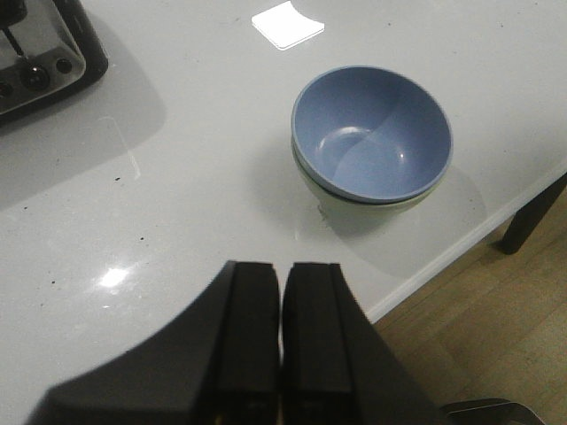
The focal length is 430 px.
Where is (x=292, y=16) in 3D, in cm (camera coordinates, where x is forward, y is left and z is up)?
(56.5, -1.1, 22.8)

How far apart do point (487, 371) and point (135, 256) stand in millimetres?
993

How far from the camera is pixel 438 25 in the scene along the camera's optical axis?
54.3 centimetres

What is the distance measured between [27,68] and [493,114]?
47.4 cm

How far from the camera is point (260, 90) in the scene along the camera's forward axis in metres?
0.49

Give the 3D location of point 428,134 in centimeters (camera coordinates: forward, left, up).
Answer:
(38.0, -12.5, 5.1)

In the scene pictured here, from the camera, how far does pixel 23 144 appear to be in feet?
1.49

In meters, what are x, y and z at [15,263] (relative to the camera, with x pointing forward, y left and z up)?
(0.377, 0.231, -0.061)

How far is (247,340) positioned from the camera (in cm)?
8.4

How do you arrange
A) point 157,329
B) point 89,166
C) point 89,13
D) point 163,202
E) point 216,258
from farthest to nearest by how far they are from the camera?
point 89,13, point 89,166, point 163,202, point 216,258, point 157,329

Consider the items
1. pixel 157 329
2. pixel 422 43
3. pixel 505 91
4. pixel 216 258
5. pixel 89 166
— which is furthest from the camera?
pixel 422 43

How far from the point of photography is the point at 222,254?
0.38m

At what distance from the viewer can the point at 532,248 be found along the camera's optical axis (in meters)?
1.23

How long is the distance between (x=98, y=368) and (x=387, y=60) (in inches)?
19.67

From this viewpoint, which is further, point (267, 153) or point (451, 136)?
point (267, 153)

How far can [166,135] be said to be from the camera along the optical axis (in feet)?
1.50

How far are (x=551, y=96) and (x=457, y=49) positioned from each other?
4.53 inches

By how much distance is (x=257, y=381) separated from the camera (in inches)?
2.91

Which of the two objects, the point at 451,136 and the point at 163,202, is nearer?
the point at 451,136

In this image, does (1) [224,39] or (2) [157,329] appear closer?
(2) [157,329]

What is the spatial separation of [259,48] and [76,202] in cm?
27.6

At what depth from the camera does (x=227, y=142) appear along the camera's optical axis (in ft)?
1.47

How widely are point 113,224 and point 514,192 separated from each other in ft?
1.20
